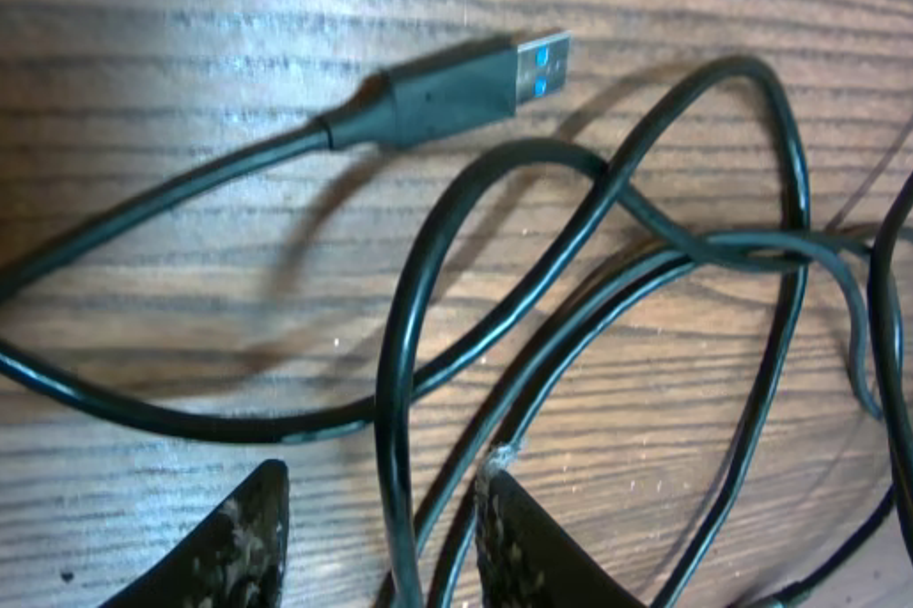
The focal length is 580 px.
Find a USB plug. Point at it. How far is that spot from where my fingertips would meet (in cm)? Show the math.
Where the fingertips would meet: at (385, 494), depth ≈ 9.5 cm
USB plug: at (454, 91), depth ≈ 10.1 cm
Forward = object depth − fingertip depth = 10.1 − 9.5 = 0.6 cm
Right of the fingertips ≈ 1.2 cm
Down from the fingertips ≈ -6.9 cm
Total distance = √(forward² + right² + down²) = √(0.6² + 1.2² + (-6.9)²) = 7.0 cm
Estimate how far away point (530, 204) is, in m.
0.128
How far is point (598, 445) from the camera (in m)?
0.162
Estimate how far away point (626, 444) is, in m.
0.167
